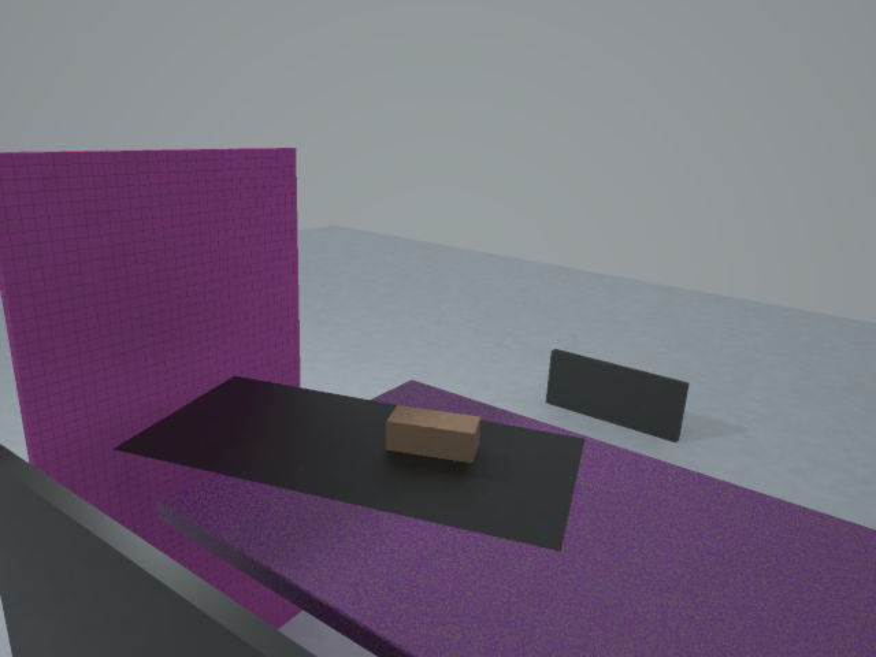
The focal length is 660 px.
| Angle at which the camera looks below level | 18° |
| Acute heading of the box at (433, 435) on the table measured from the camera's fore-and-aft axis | 78° |
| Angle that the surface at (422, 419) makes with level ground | 2° |
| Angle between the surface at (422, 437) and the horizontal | 90° |
